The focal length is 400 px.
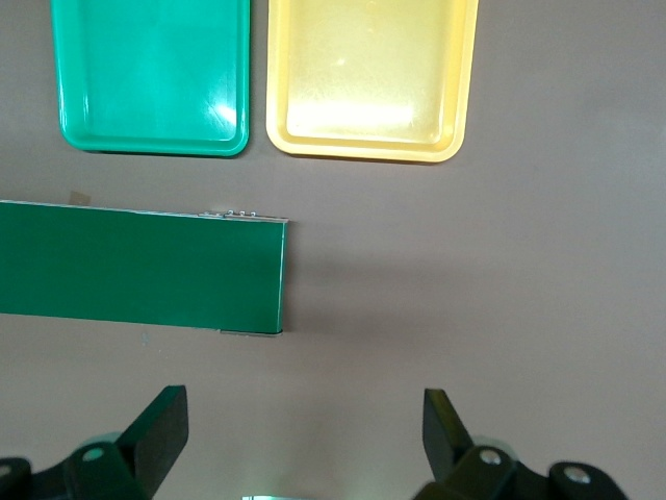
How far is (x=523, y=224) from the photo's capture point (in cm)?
58.4

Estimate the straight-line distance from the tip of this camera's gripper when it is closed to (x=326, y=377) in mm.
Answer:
481

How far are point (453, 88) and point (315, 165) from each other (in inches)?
8.38

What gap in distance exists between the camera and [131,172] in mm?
569

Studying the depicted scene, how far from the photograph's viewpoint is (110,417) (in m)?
0.636

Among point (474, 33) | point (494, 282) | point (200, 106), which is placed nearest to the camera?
point (474, 33)

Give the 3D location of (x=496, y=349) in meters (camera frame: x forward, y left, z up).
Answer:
(0.618, -0.248, -0.151)

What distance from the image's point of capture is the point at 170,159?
566 millimetres

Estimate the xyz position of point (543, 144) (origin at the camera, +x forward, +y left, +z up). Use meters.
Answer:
(0.564, -0.293, 0.151)

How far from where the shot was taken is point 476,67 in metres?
0.545

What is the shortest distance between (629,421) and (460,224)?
1.408 ft

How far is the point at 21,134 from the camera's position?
0.559 metres

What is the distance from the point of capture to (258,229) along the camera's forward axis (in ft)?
1.694

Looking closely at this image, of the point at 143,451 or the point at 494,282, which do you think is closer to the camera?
the point at 143,451

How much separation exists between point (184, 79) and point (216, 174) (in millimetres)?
133

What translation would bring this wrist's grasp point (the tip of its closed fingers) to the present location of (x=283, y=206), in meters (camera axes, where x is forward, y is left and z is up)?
(0.414, 0.064, 0.124)

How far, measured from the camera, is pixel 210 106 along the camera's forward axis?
0.552 meters

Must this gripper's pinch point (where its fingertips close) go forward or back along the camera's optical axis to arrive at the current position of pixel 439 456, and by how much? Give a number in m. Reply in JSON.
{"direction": "back", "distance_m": 0.039}

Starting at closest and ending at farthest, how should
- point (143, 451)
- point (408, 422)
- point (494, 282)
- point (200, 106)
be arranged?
point (143, 451) < point (200, 106) < point (494, 282) < point (408, 422)

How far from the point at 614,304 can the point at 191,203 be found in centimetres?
64.8

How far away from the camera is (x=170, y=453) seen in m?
0.134

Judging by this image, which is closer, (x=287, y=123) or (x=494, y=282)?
(x=287, y=123)

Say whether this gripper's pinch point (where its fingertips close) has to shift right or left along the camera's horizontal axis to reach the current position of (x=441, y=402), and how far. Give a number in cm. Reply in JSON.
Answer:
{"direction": "right", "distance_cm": 4.6}

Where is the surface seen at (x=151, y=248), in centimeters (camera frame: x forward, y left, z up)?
(51.7, 23.7, 0.4)

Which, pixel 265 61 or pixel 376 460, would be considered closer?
pixel 265 61

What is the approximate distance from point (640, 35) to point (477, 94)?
229mm

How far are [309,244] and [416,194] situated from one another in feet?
0.557
